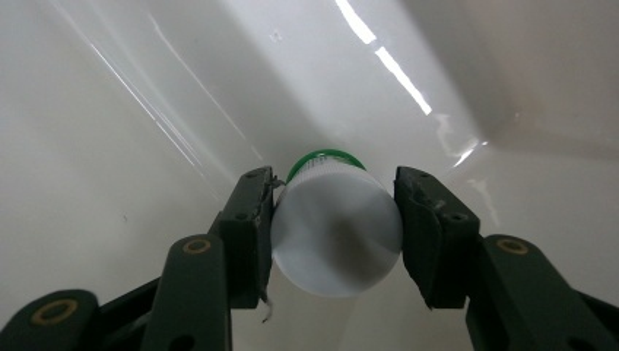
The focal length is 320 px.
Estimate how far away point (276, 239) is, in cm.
8.8
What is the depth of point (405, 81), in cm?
15.3
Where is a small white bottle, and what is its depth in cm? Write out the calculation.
Position in the image: (336, 231)
Opposite edges: (278, 203), (399, 255)
Size in pixels = √((399 − 278)² + (255 − 203)²) = 132 px
Physical size ≈ 3.7 cm
Distance from the camera = focal length × physical size / size in pixels = 320 × 3.7 / 132 = 9.0 cm
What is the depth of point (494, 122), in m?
0.16
